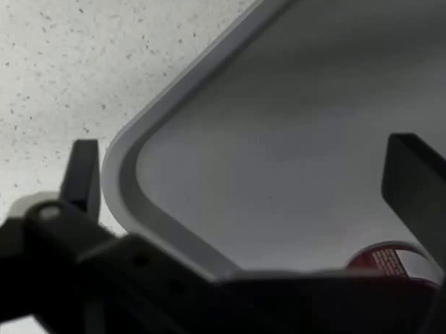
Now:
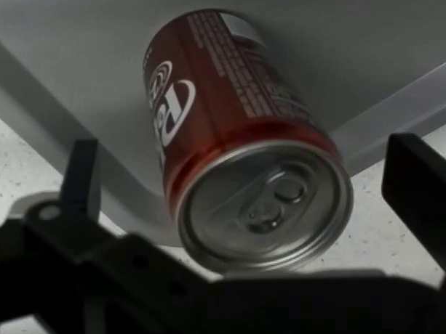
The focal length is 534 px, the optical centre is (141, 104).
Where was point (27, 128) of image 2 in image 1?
out of view
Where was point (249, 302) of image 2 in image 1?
on the gripper
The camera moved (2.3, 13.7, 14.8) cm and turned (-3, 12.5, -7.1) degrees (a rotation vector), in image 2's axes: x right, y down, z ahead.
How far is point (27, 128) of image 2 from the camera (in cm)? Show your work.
Match in image 1: out of view, so can't triangulate
Depth by eye ≈ 24.4 cm
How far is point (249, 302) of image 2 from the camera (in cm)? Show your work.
Match in image 1: it moves with the camera, so can't triangulate
Depth by eye ≈ 8.3 cm
